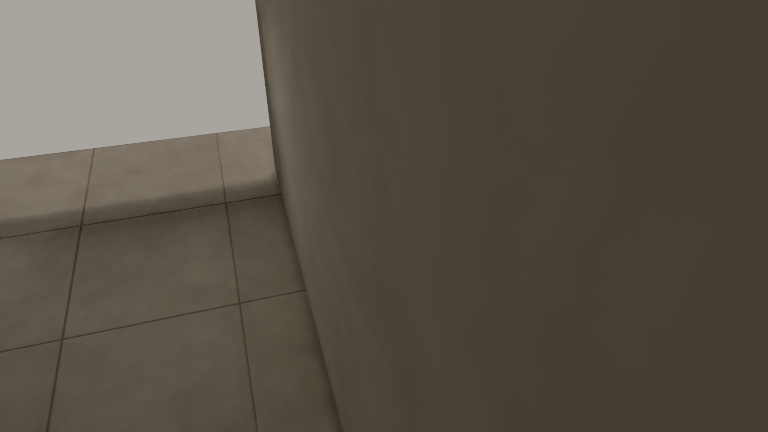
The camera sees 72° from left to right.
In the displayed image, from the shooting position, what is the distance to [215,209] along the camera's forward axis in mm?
2368

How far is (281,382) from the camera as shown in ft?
5.71

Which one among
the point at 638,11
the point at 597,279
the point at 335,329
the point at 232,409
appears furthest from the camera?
the point at 232,409

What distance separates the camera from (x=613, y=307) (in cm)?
27.0

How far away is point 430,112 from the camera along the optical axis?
1.540ft

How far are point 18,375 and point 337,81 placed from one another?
160.4cm

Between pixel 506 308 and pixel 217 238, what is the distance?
200.5 centimetres

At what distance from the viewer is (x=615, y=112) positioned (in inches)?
9.65

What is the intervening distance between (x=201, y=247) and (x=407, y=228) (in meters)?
1.77

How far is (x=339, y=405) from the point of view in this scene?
1594mm

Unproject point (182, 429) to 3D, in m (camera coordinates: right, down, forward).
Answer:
(-0.612, 0.648, 1.610)

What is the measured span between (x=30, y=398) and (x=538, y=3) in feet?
6.39

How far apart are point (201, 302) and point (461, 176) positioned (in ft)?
5.75

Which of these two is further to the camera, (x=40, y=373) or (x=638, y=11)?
(x=40, y=373)

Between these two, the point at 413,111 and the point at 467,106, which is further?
the point at 413,111

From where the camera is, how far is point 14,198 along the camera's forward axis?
7.774 ft

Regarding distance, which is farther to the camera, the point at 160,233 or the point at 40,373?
the point at 160,233

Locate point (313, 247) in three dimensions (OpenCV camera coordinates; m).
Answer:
(-0.206, 0.092, 1.548)

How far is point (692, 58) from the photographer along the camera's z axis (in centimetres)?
20.0

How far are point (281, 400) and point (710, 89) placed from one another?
1.69 m

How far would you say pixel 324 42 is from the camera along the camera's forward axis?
2.874 feet

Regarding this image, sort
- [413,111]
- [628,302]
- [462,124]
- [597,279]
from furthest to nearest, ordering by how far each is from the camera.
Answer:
[413,111], [462,124], [597,279], [628,302]

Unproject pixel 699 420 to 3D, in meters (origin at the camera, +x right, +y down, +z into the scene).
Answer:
(0.135, 0.088, 0.227)
